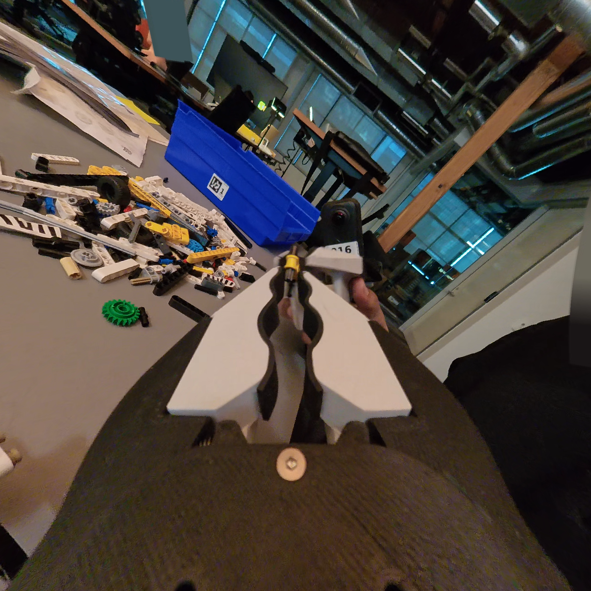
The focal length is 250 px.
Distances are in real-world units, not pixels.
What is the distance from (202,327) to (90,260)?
0.155 m

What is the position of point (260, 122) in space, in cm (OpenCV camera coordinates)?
(-70.0, -347.8, 497.1)

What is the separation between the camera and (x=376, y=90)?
4.666 m

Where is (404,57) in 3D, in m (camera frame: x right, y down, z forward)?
(1.524, -3.331, 3.474)

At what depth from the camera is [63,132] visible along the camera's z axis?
31.0cm

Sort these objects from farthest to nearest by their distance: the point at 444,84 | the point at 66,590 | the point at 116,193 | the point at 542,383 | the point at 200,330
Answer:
1. the point at 444,84
2. the point at 116,193
3. the point at 542,383
4. the point at 200,330
5. the point at 66,590

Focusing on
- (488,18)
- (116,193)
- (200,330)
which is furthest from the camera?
(488,18)

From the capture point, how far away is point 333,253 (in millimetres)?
176

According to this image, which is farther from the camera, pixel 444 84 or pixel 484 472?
pixel 444 84

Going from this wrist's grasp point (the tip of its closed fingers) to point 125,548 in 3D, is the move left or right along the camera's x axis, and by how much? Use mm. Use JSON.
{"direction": "left", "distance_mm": 27}

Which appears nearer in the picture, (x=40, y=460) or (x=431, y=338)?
(x=40, y=460)

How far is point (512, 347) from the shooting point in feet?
0.875

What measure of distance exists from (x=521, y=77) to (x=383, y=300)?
10.539 feet

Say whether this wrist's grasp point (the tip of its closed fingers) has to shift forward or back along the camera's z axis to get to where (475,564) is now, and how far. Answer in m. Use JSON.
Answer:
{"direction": "back", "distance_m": 0.114}

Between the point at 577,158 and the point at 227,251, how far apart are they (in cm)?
424.1

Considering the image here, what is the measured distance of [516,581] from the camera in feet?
0.122

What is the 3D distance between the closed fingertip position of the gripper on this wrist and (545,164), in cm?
404.1

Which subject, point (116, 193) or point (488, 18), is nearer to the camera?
point (116, 193)

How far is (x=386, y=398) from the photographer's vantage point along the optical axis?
0.067 m

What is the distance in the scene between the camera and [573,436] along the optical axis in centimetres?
17.5

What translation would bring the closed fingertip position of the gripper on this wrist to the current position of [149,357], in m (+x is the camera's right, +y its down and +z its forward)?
(-0.097, 0.056, 0.012)

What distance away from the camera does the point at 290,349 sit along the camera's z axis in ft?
0.910

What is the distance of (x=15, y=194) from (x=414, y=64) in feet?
16.086

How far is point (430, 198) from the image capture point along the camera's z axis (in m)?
2.555

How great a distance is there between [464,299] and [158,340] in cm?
383.5

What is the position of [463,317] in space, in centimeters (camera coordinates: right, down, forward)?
(203.2, 27.0, 299.5)

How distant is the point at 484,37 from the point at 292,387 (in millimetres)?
4348
